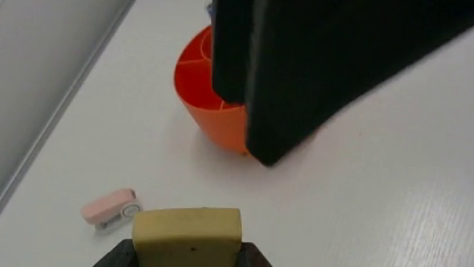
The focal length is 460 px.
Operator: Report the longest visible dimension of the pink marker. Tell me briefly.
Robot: Roughly 6.2 cm.
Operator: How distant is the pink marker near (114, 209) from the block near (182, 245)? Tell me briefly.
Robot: 41.9 cm
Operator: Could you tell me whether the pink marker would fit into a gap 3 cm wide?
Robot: no
